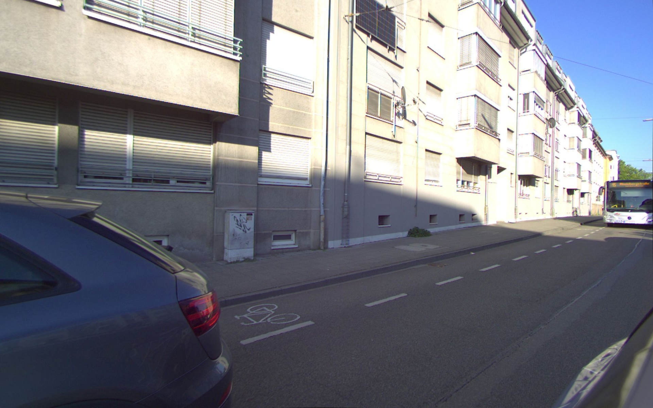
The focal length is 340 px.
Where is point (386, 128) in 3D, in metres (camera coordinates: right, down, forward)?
(2.19, -2.36, 11.58)

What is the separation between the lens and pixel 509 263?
321 inches

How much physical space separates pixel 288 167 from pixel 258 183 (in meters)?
1.04

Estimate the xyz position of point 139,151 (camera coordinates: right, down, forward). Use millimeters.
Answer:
(-3706, -944, 6862)

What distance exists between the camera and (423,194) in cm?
1345

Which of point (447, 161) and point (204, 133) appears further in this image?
point (447, 161)

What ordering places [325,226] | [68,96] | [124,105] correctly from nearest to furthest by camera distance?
[68,96], [124,105], [325,226]

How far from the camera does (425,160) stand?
44.4 feet

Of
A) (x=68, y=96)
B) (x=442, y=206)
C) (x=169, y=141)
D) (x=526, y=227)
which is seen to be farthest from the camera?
(x=526, y=227)

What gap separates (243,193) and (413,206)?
7260 millimetres

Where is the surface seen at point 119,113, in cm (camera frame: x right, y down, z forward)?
(-398, -163, 662)

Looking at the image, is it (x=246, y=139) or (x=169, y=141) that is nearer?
(x=169, y=141)

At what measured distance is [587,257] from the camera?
8962 millimetres

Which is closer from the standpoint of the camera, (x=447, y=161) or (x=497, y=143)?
(x=447, y=161)

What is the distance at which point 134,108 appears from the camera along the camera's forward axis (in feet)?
22.4

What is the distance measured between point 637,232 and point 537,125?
357 inches

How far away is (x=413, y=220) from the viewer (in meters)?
12.9

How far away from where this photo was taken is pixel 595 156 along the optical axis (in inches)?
2106

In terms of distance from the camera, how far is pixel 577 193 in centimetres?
4030

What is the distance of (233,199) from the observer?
7.92 meters

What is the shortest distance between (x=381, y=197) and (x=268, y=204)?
14.6 ft

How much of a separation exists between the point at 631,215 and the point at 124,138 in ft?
87.2

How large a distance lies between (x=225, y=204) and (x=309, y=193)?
2.43 m
